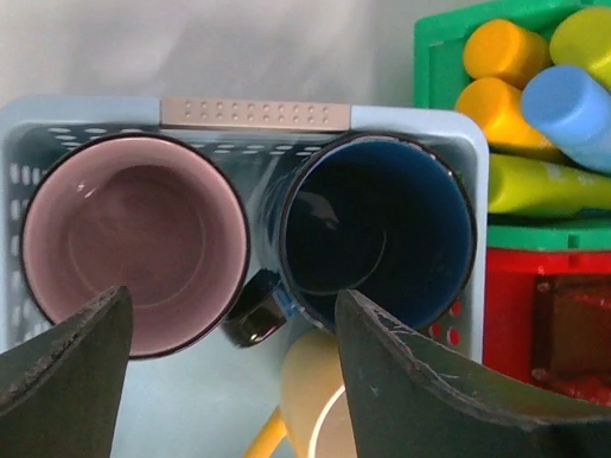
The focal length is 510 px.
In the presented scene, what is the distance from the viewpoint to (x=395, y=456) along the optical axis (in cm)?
9.7

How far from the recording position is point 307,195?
0.30 m

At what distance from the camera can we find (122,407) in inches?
10.95

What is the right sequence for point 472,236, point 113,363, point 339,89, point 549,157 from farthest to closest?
point 339,89 > point 549,157 > point 472,236 > point 113,363

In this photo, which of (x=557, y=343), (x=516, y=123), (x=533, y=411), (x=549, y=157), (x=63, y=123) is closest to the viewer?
(x=533, y=411)

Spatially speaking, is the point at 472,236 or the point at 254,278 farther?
the point at 254,278

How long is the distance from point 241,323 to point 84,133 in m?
0.10

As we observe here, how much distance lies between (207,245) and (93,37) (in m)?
0.13

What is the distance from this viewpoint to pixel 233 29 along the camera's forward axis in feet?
0.93

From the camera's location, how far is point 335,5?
11.81 inches

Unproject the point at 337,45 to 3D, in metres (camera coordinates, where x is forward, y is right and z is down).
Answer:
(0.302, 0.017, -0.106)

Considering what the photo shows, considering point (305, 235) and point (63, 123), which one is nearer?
point (63, 123)

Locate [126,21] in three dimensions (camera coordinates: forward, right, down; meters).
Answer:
(0.268, -0.097, -0.112)

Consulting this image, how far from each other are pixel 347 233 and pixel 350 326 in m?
0.17

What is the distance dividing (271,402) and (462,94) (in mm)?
200

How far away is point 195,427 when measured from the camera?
11.42 inches

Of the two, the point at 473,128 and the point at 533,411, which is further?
the point at 473,128

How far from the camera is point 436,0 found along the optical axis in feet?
1.04

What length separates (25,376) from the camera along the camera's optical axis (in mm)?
79

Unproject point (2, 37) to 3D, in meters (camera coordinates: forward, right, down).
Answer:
(0.250, -0.158, -0.101)

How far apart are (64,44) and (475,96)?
212mm

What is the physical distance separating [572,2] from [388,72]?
0.10 meters

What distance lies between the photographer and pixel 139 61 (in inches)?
10.67
